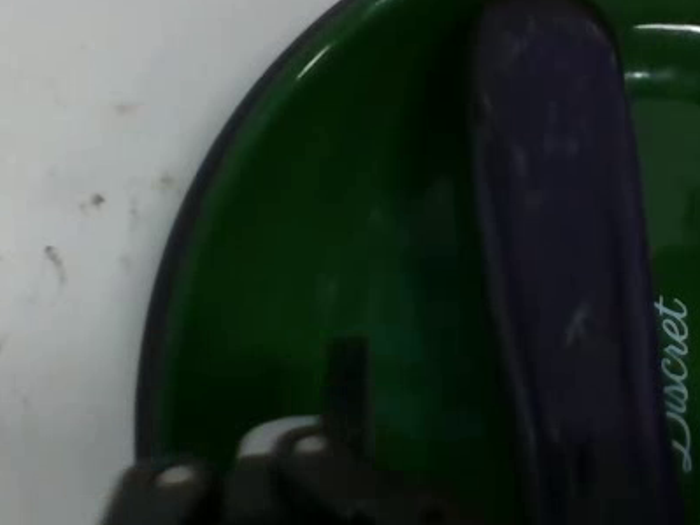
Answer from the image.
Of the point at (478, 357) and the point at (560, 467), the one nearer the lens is the point at (560, 467).
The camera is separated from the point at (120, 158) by 0.257 m.
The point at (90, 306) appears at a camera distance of 0.247 m.
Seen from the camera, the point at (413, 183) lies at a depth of 0.247 m.
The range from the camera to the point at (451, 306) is 0.241 m.
